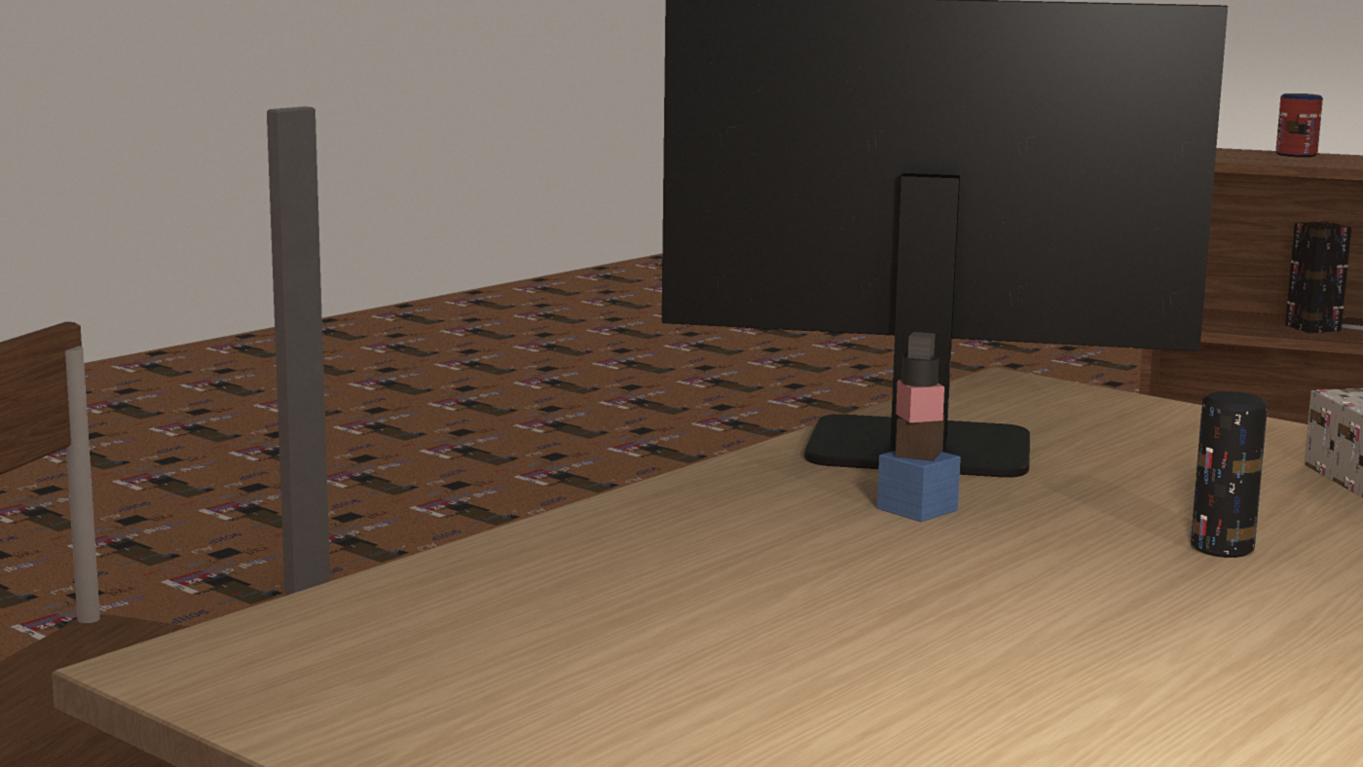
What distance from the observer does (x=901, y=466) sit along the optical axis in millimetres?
1698

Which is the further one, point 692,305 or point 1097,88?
point 692,305

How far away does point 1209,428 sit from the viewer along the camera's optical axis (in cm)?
159.2

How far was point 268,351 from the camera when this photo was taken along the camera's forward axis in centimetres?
599.8

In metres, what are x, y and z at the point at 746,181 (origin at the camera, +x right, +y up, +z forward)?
(0.064, 0.201, 1.890)

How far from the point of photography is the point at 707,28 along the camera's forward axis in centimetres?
186.1

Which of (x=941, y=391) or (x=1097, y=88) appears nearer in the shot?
(x=941, y=391)

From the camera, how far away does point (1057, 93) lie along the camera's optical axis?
181.5 cm

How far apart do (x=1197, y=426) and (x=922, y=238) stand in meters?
0.409

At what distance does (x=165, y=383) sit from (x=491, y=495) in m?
1.495

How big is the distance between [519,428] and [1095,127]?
11.329 feet

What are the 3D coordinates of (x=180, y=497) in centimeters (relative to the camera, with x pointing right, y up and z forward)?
(-118.6, -27.1, 450.1)

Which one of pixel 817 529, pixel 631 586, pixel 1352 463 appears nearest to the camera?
pixel 631 586

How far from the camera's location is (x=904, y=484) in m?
1.698

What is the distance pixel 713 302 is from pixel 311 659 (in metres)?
0.695

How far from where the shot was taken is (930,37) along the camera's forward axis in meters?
1.825

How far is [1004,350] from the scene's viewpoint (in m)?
6.162
